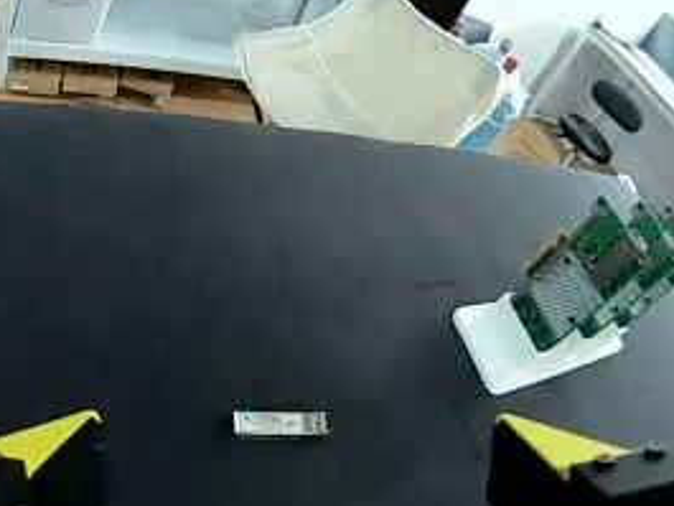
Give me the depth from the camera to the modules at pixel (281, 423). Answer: 300 mm from the camera.
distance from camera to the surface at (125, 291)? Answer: Roughly 310 mm.
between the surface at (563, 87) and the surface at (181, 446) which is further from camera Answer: I think the surface at (563, 87).
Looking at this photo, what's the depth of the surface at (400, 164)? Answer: I'd estimate 551 mm.
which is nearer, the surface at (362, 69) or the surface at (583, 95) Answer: Pretty sure it's the surface at (362, 69).
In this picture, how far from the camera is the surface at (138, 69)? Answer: 1569 mm.
